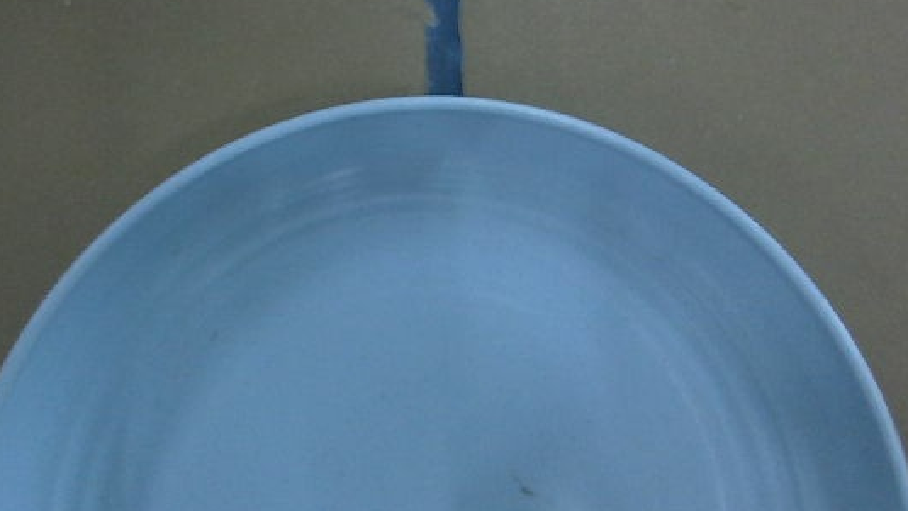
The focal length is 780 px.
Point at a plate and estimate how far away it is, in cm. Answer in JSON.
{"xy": [421, 355], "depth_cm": 19.0}
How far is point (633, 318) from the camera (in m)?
0.192
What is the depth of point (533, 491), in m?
0.186
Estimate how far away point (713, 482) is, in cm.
18.7
